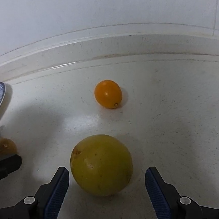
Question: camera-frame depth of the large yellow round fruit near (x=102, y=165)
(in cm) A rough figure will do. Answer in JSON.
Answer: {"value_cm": 10}

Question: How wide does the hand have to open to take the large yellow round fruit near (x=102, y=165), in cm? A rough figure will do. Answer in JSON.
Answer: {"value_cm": 4}

